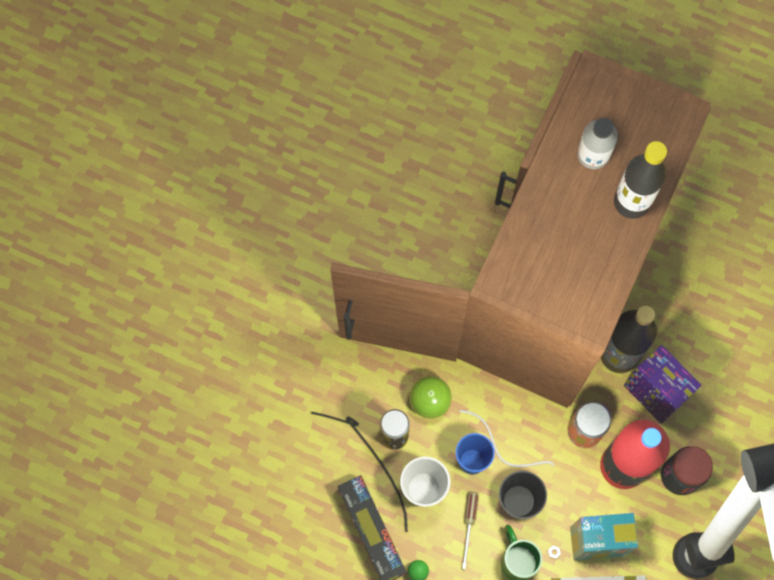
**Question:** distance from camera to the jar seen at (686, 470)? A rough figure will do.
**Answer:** around 2.7 metres

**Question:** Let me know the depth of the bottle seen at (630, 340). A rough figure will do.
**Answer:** around 2.6 metres

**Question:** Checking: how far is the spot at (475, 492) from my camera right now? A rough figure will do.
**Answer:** around 2.8 metres

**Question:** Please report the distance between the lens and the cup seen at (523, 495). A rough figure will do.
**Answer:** around 2.8 metres

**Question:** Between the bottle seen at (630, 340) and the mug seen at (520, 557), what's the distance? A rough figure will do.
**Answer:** around 0.5 metres

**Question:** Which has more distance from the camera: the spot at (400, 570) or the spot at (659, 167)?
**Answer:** the spot at (400, 570)

